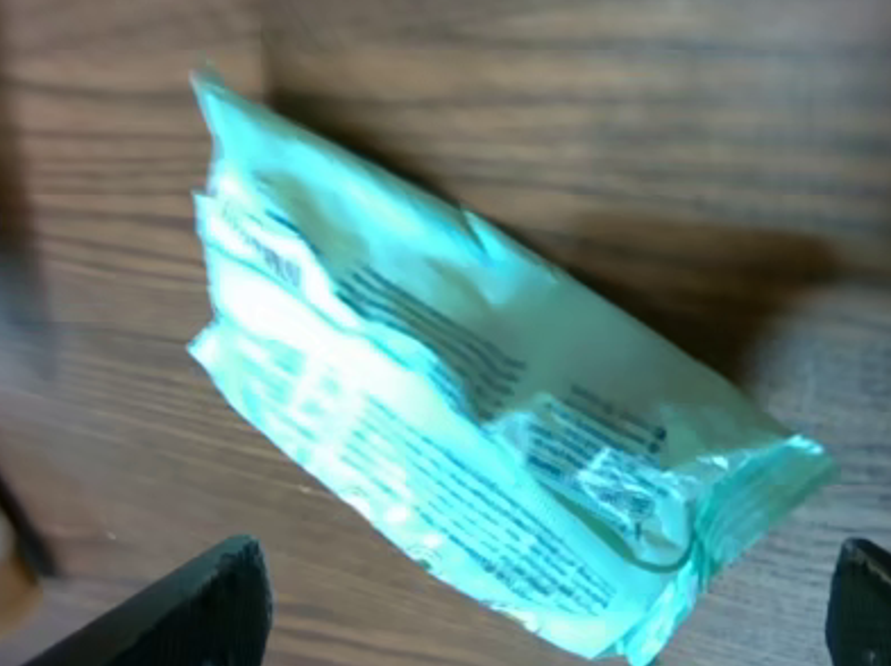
> distance from camera to the green packet in meters?
0.115 m.
> Give your best guess for how wide the green packet is. Report lengths in meters.
0.060 m.
